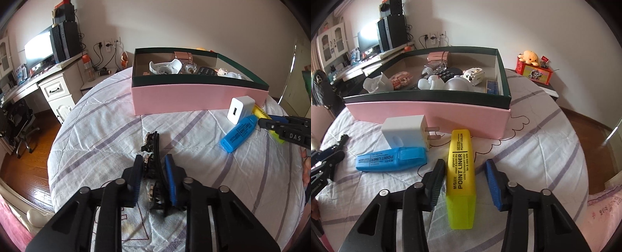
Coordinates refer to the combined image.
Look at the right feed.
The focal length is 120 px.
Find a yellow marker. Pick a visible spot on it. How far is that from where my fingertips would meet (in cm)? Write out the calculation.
Where the fingertips would meet: at (465, 165), depth: about 12.9 cm
Yellow marker: at (460, 174), depth: about 9.6 cm
Forward = object depth - fingertip depth = 9.6 - 12.9 = -3.3 cm
Right of the fingertips: about -0.4 cm
Down from the fingertips: about -0.2 cm
Total distance = sqrt(forward^2 + right^2 + down^2) = sqrt((-3.3)^2 + (-0.4)^2 + (-0.2)^2) = 3.3 cm
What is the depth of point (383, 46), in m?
0.694
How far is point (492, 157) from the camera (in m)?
0.121
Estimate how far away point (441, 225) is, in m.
0.079
